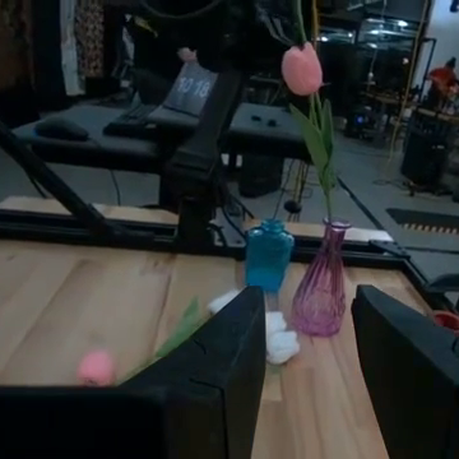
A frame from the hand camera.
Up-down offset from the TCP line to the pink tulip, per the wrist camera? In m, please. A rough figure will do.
up 0.06m

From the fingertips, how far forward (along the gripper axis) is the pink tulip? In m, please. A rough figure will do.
0.33m

